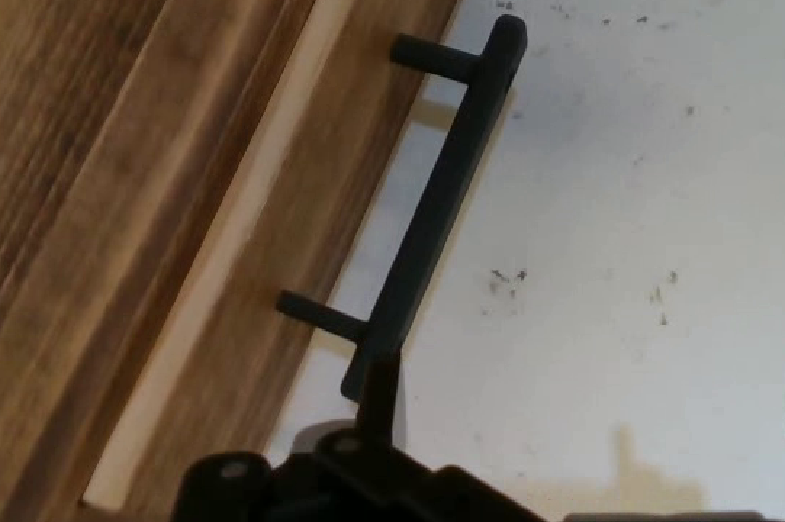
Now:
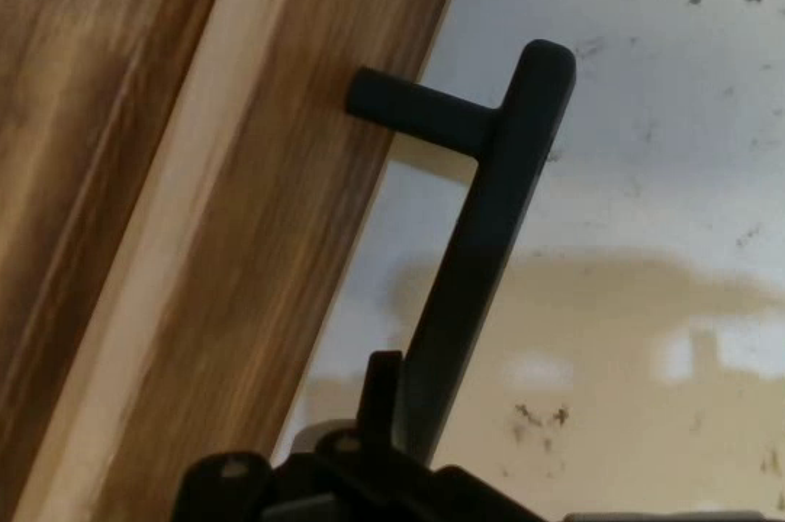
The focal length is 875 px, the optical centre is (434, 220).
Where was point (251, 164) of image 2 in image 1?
[342, 62]
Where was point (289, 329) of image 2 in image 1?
[347, 202]
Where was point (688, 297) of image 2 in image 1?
[602, 198]
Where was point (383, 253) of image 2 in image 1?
[404, 178]
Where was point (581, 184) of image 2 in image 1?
[534, 132]
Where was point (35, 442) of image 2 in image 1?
[222, 194]
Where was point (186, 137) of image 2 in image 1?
[312, 37]
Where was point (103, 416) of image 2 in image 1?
[260, 182]
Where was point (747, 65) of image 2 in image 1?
[638, 59]
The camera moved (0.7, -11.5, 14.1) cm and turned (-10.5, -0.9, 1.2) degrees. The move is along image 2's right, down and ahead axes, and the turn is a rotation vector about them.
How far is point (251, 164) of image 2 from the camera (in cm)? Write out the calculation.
Same point in image 1: (342, 62)
Lens distortion: small
Corrected for the turn = (342, 62) rotated by (10.5, 0.9, -1.2) degrees = (346, -109)
Disparity in y = -109 - 164 = -273 px
Pixels from centre = -109 - 220 = -329 px
Depth = (focal length × move down - pixels from centre × move ahead) / disparity = (875 × (-11.5) - (-329) × 14.1) / (-273) = (-10062.5 - (-4638.9)) / (-273) = -5423.6 / (-273) = 19.9 cm
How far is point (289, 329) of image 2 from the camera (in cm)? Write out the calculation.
Same point in image 1: (347, 202)
Lens distortion: small
Corrected for the turn = (347, 202) rotated by (10.5, 0.9, -1.2) degrees = (357, 41)
Disparity in y = 41 - 329 = -288 px
Pixels from centre = 41 - 220 = -179 px
Depth = (focal length × move down - pixels from centre × move ahead) / disparity = (875 × (-11.5) - (-179) × 14.1) / (-288) = (-10062.5 - (-2523.9)) / (-288) = -7538.6 / (-288) = 26.2 cm
